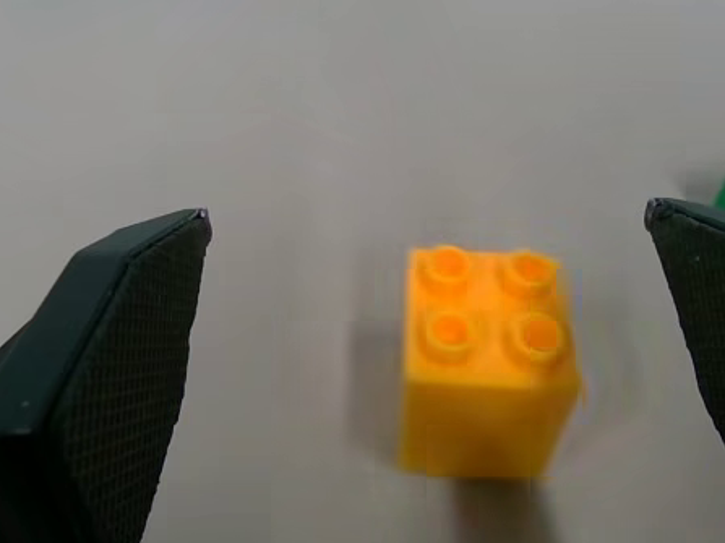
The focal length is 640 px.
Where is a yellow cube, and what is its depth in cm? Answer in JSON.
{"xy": [492, 373], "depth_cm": 10.0}
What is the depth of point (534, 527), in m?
0.113
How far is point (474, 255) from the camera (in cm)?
11.5
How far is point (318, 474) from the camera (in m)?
0.117
